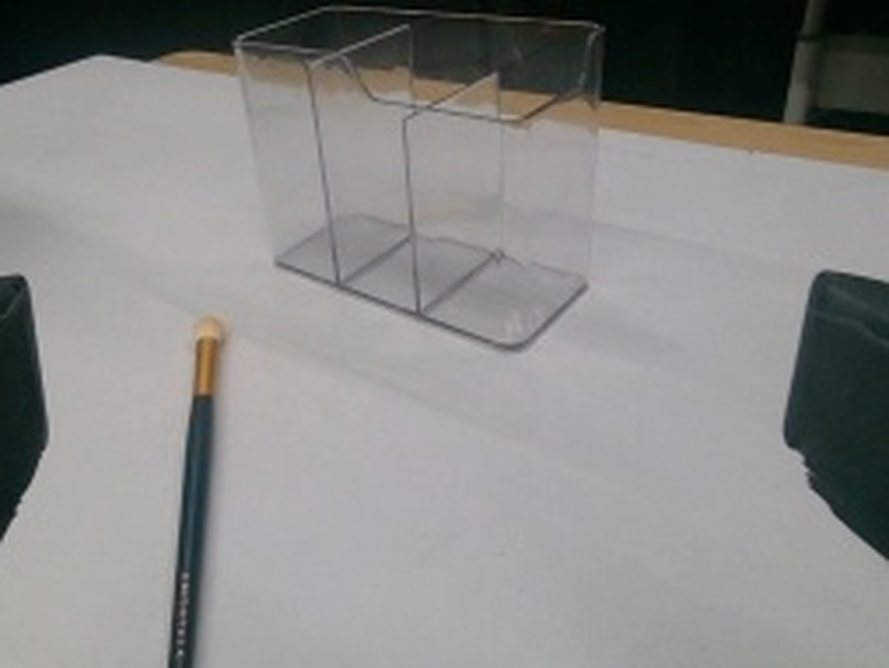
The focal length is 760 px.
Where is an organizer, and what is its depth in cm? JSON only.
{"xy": [425, 159], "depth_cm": 25.4}
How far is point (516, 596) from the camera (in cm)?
18.6
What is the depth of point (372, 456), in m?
0.232
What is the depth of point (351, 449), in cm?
23.6
